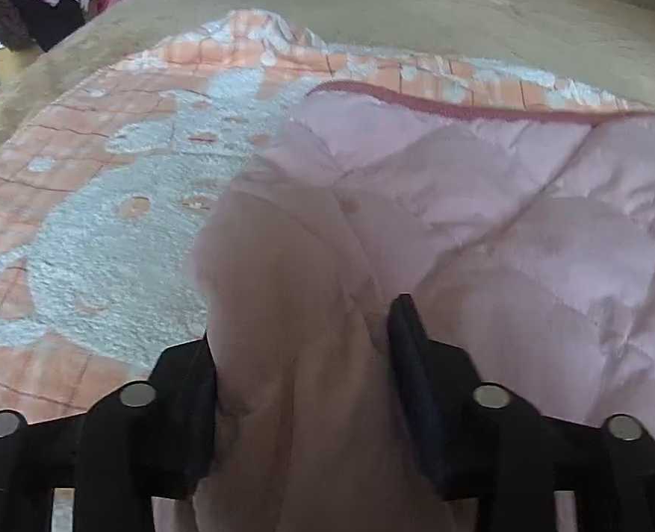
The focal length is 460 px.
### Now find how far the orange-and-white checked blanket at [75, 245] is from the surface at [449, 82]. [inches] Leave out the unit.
15.0

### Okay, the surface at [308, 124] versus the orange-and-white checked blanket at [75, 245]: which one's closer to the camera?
surface at [308, 124]

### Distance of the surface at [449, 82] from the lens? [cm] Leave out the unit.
43.7

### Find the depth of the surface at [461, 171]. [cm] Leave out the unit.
20.2

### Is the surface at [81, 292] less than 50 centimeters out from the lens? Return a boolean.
true

